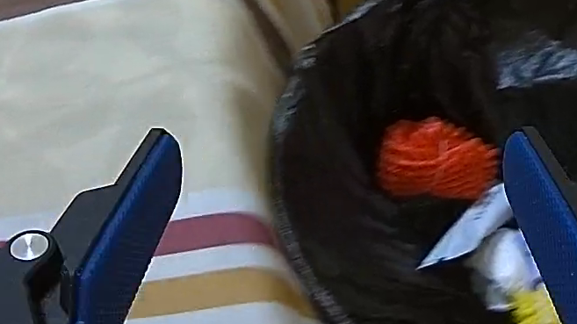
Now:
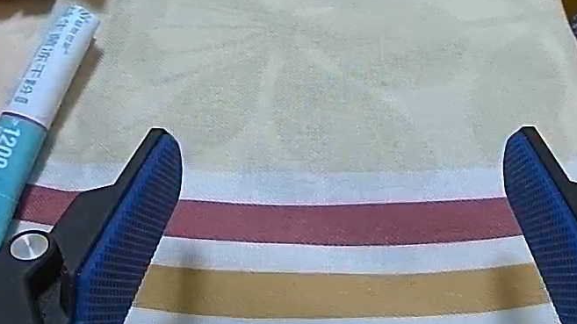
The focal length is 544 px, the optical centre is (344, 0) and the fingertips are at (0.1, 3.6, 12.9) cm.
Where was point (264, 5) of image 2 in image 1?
out of view
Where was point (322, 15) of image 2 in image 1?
[16, 95]
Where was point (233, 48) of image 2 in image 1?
out of view
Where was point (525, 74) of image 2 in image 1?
[162, 119]
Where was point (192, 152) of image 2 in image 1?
out of view
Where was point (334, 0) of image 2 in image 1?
[27, 81]
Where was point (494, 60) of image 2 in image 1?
[135, 112]
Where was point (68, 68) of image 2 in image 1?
out of view
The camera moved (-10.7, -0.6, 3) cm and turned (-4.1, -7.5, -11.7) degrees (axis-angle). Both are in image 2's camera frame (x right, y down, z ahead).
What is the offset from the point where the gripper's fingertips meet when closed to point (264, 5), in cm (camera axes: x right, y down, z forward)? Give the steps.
In image 1: out of view, so can't triangulate
Estimated depth ≈ 18.8 cm
Right of the camera = (x - centre x) * depth / focal length = (264 - 344) * 18.8 / 544 = -2.8 cm
Down from the camera = (y - centre y) * depth / focal length = (5 - 0) * 18.8 / 544 = 0.2 cm
Offset = (right, down, depth) - fingertips = (-2.8, 0.2, 18.8) - (0.1, 3.6, 12.9) = (-2.9, -3.4, 5.9) cm
Is that point where the fingertips would close? no
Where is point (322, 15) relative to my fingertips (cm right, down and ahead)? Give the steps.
In image 1: (16, 95)
Lens distortion: too large to triangulate
Estimated depth ≈ 18.5 cm
Right of the camera = (x - centre x) * depth / focal length = (322 - 344) * 18.5 / 544 = -0.7 cm
Down from the camera = (y - centre y) * depth / focal length = (15 - 0) * 18.5 / 544 = 0.5 cm
Offset = (right, down, depth) - fingertips = (-0.7, 0.5, 18.5) - (0.1, 3.6, 12.9) = (-0.8, -3.1, 5.6) cm
Is that point where the fingertips would close? no
